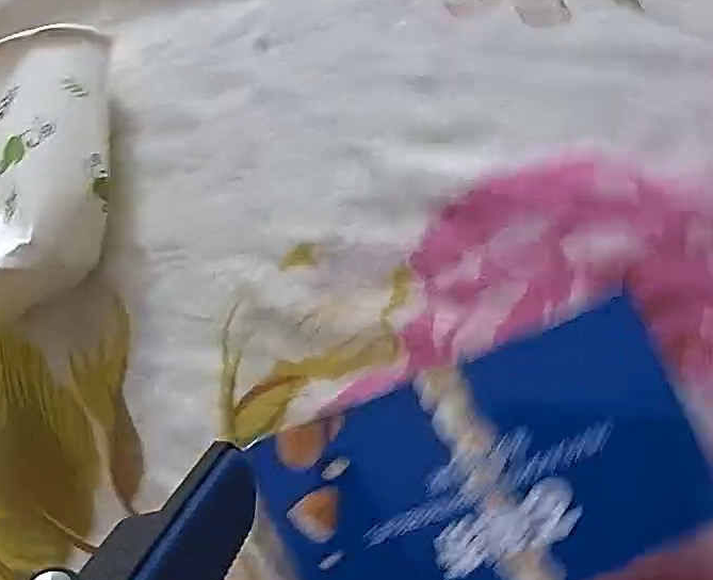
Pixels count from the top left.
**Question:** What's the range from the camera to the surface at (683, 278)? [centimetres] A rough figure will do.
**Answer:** 14 centimetres

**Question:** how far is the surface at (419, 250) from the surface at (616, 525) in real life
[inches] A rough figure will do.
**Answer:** 3 inches

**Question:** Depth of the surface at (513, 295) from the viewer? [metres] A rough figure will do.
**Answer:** 0.15 metres

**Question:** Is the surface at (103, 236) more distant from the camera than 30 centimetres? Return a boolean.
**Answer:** false

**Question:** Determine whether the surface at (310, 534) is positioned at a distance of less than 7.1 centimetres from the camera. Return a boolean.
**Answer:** false

